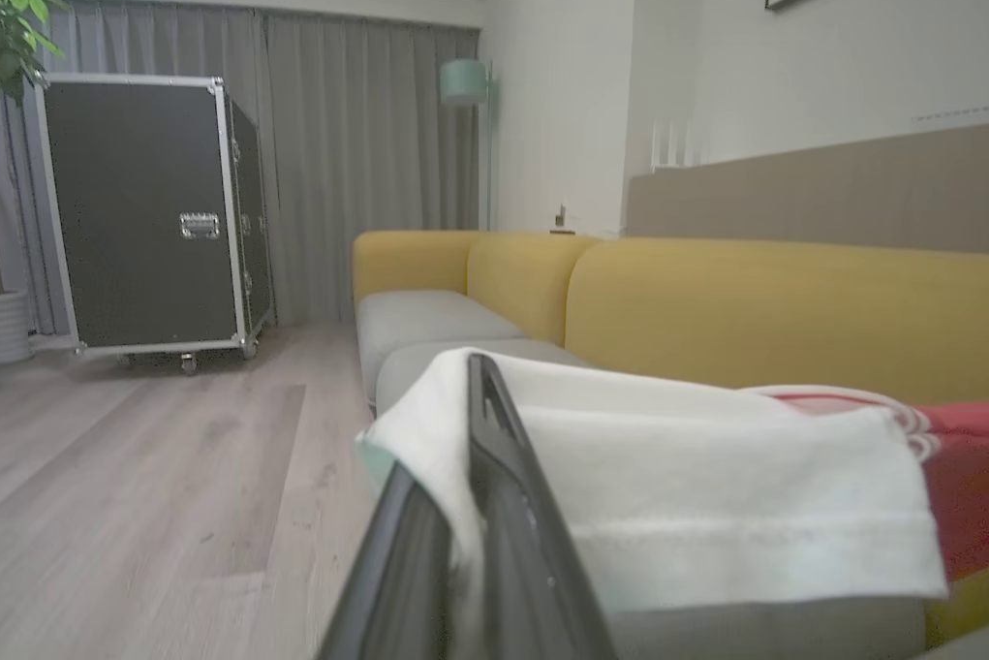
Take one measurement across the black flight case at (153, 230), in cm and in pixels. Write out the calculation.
True size ≈ 116.3 cm
Edge pixels: (140, 76), (164, 354)
Size in the image = √((164 - 140)² + (354 - 76)²) = 279 px
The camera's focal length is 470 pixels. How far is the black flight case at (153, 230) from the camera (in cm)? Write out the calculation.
Depth = focal length · true size / size in the image = 470 · 116.3 / 279 = 195.9 cm
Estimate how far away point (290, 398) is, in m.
1.921
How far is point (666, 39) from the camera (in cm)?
162.0
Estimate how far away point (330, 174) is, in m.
3.177
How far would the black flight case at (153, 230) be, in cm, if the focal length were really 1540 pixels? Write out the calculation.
Depth = focal length · true size / size in the image = 1540 · 116.3 / 279 = 641.9 cm
